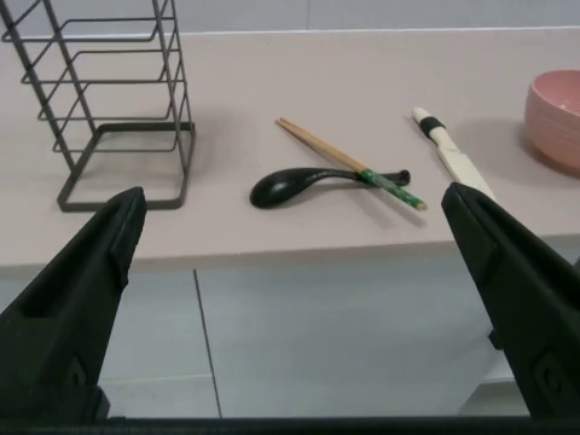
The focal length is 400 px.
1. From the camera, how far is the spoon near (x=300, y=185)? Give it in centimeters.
37.5 centimetres
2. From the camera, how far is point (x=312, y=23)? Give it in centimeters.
80.1 centimetres
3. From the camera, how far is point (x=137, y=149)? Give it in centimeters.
44.5 centimetres
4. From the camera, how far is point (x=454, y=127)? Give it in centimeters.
51.4 centimetres
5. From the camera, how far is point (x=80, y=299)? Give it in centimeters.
8.0 centimetres
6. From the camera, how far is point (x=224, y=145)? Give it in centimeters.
45.9 centimetres
